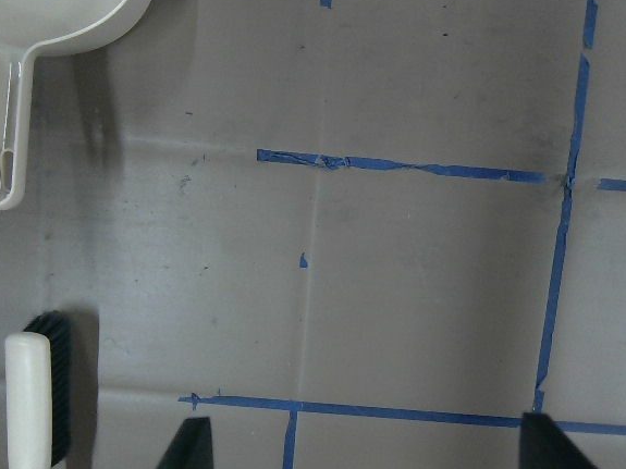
### Not the pixel distance, the real one: how far is the surface at (413, 285) from the surface at (95, 137), in centimeters?
32.6 cm

### how far is the surface at (416, 256) from the surface at (90, 40) in real life
I need it in centimeters.
33.8 cm

### please estimate depth for the surface at (416, 256)
I need it in centimeters.
47.5 cm

### Estimate the distance from the camera to the surface at (40, 145). I need it in centimeters.
47.5 cm

### i need the depth for the surface at (458, 202)
I need it in centimeters.
46.8 cm

### Would you say the surface at (95, 137) sits under 29 cm away from the camera? Reply YES or NO.
NO

